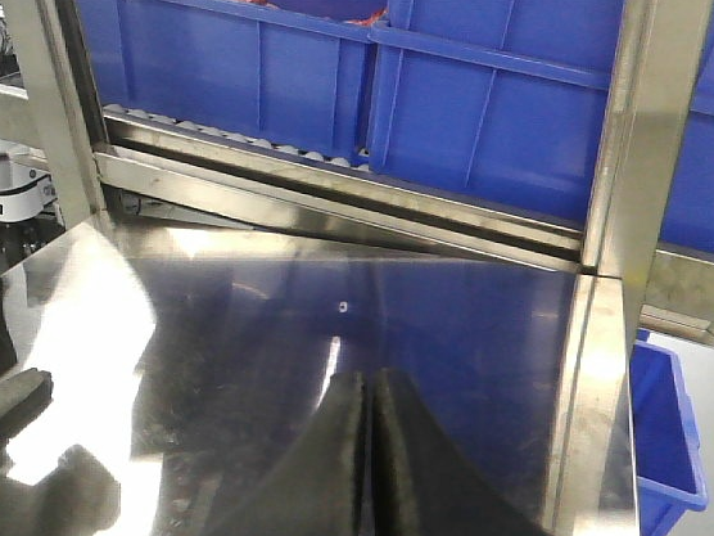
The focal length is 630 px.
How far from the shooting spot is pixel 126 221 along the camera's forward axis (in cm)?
75.6

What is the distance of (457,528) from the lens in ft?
0.226

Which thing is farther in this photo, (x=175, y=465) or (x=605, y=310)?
(x=605, y=310)

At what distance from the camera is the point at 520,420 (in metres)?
0.473

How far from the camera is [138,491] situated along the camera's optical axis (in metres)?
0.425

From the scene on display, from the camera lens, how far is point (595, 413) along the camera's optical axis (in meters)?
0.477

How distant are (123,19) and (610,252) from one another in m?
0.643

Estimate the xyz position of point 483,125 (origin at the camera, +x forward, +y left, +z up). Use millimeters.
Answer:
(694, -139, 157)

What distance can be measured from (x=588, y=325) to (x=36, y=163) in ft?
2.434

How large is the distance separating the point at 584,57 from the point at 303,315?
37.6 centimetres

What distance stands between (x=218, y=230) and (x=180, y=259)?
0.228 feet

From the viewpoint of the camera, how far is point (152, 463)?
1.458 ft

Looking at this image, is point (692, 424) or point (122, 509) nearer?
point (122, 509)

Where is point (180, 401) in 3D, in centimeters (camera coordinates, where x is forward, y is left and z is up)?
(49.4, 13.5, -10.3)

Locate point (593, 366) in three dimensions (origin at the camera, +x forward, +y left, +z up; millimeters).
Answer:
(523, -195, -81)

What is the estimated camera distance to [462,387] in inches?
19.84

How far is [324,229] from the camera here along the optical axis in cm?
71.9

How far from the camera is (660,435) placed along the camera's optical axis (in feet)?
3.504

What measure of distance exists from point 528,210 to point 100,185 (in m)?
0.510

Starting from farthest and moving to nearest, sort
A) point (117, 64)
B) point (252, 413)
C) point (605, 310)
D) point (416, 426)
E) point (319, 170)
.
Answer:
point (117, 64), point (319, 170), point (605, 310), point (252, 413), point (416, 426)

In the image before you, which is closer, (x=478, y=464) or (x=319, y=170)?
(x=478, y=464)

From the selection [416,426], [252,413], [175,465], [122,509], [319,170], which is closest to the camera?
[416,426]

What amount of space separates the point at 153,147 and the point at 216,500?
0.503 metres
